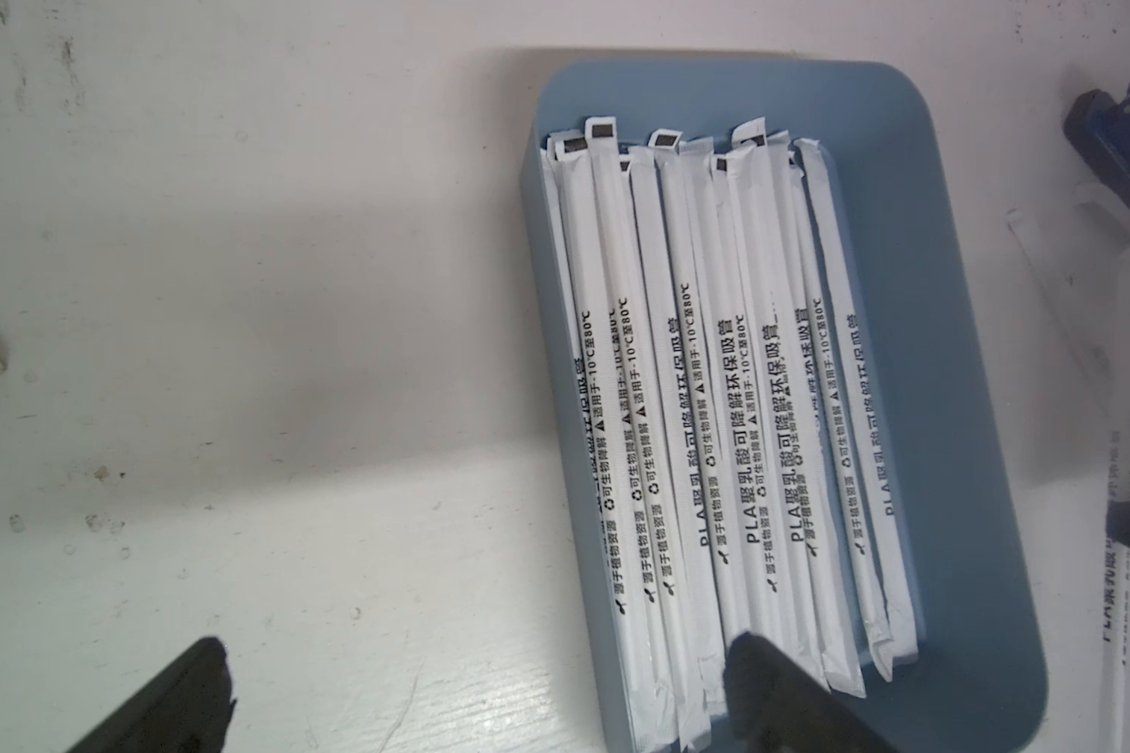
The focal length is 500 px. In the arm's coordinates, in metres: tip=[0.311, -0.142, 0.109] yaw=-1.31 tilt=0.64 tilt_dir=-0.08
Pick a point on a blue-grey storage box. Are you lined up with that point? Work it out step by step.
Blue-grey storage box: at (958, 710)
Going straight down, the gripper lands at: (429, 555)
Offset right in the picture: about 0.226 m
Offset up in the picture: about -0.070 m
Picture right, in the arm's axes = (cos(yaw), sin(yaw)) = (cos(-1.31), sin(-1.31)) = (0.258, -0.966)
Picture up, in the arm's axes = (-sin(yaw), cos(yaw)) = (0.966, 0.258)
Move = offset right * picture right + offset up * picture up = 0.226 * (0.258, -0.966) + (-0.070) * (0.966, 0.258) = (-0.009, -0.236) m
Goal = tip + move = (0.311, -0.142) + (-0.009, -0.236) = (0.302, -0.378) m
Length of the move = sqrt((-0.009)^2 + (-0.236)^2) = 0.236 m
Lined up (within 0.02 m)? 0.236 >= 0.02, so no
